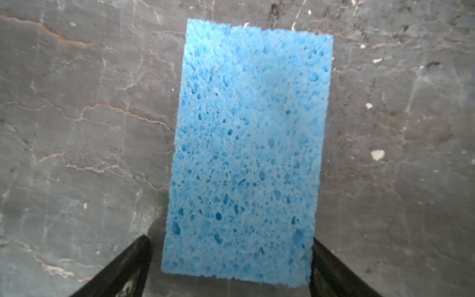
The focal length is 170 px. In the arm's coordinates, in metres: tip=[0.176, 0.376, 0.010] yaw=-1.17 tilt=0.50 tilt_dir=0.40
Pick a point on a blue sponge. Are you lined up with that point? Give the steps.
Blue sponge: at (256, 75)
Going straight down, the gripper lands at: (229, 243)
Error right in the picture ≈ 0.012 m
Error up in the picture ≈ 0.083 m
Picture right, in the arm's axes = (cos(yaw), sin(yaw)) = (cos(-1.17), sin(-1.17)) = (0.390, -0.921)
Picture up, in the arm's axes = (-sin(yaw), cos(yaw)) = (0.921, 0.390)
Move = error right × picture right + error up × picture up = 0.012 × (0.390, -0.921) + 0.083 × (0.921, 0.390) = (0.081, 0.021) m
Goal = tip + move = (0.176, 0.376) + (0.081, 0.021) = (0.257, 0.397) m
Distance to move = √(0.081² + 0.021²) = 0.084 m
Lined up (within 0.02 m)? 0.084 ≥ 0.02, so no
